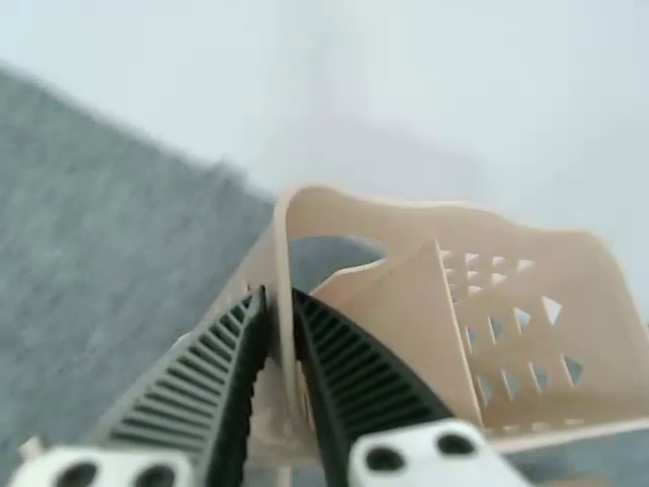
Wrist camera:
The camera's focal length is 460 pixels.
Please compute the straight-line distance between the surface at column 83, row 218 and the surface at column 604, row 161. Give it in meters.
0.439
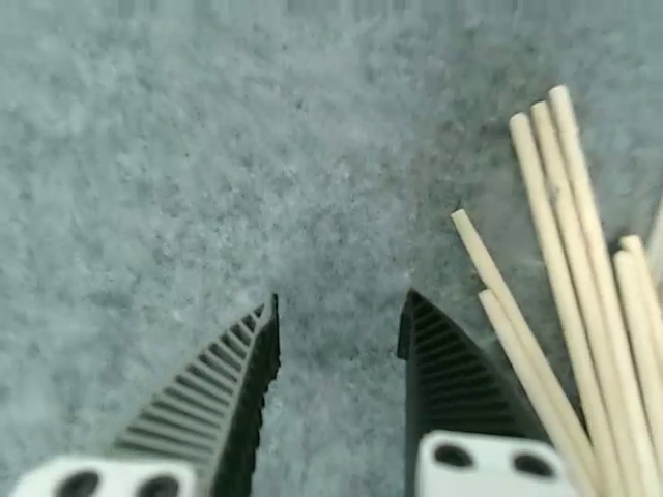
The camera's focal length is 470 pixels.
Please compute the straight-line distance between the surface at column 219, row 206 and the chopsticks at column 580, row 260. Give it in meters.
0.126
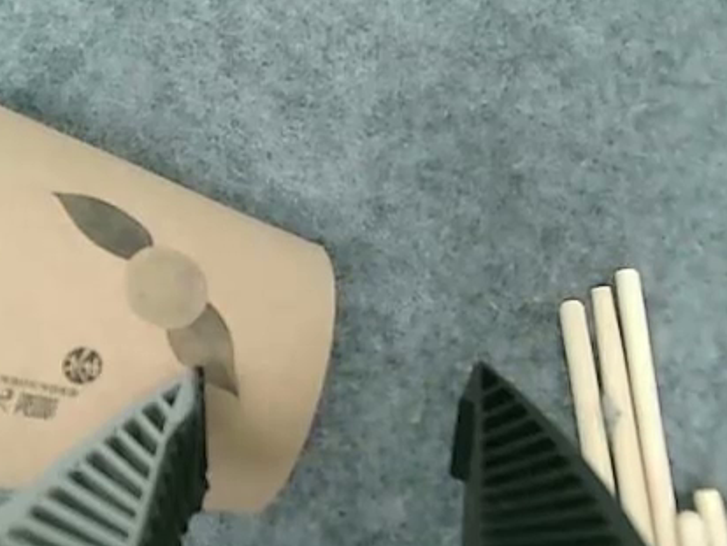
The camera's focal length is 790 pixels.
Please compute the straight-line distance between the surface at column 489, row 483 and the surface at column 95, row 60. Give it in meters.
0.144
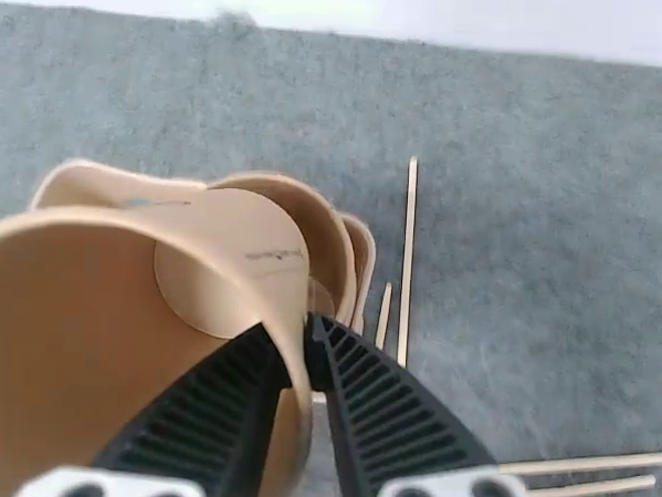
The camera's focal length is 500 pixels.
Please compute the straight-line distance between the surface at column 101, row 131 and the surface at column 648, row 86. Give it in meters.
0.447
